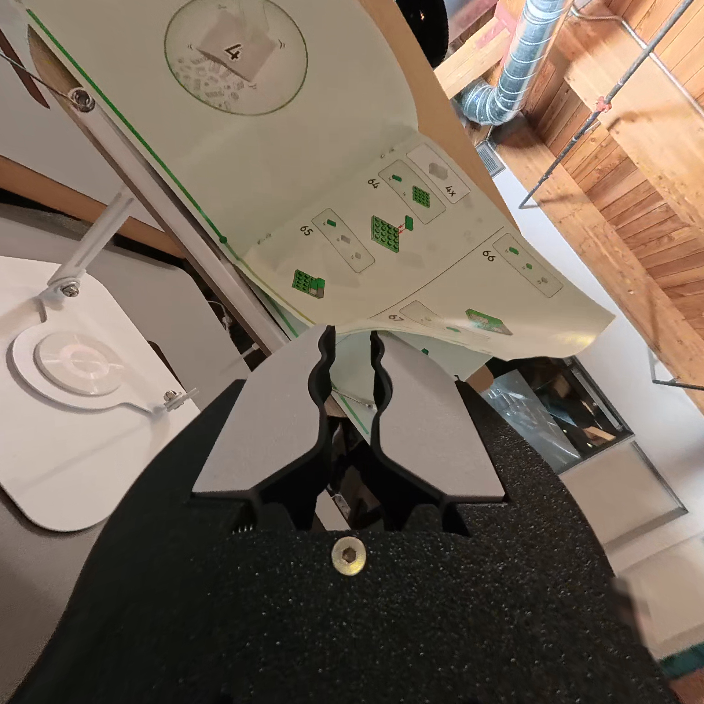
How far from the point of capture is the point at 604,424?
3.386 metres

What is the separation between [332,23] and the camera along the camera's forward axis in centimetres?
19.5

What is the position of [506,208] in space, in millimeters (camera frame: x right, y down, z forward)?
(126, -118, 242)

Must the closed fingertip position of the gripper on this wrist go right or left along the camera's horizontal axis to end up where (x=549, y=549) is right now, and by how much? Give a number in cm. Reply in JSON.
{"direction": "right", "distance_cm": 3.6}

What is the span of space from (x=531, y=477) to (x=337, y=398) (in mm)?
172

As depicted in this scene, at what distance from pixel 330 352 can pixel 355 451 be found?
2.257 meters

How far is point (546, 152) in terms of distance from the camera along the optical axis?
3277mm

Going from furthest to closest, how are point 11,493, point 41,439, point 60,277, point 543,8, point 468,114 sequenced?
point 468,114
point 543,8
point 60,277
point 41,439
point 11,493

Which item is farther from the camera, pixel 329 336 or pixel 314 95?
pixel 314 95

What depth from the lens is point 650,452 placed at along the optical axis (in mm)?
3259

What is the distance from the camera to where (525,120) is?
330.4 centimetres

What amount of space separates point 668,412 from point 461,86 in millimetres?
3867

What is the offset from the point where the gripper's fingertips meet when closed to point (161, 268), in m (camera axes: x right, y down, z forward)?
(-0.289, -0.117, 0.305)

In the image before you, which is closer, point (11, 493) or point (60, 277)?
point (11, 493)

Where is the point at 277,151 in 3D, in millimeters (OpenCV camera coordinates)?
(-46, -124, 183)

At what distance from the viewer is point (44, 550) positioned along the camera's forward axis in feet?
0.562

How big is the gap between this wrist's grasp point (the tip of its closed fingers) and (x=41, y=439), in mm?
226

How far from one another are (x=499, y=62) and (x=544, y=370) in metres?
3.021

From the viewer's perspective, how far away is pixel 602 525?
11.158 ft

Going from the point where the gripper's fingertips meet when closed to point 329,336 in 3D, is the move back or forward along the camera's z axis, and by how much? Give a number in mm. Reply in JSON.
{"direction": "back", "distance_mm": 25}

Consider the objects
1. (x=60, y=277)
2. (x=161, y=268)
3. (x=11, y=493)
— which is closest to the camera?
(x=11, y=493)

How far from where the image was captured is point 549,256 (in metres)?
3.344

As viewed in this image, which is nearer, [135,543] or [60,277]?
[135,543]

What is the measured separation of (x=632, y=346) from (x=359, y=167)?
14.161 feet

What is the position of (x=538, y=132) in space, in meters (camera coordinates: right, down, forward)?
(2.051, -2.419, 3.256)

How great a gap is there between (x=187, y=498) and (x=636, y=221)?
4.204 metres

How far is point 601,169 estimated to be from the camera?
2.876 metres
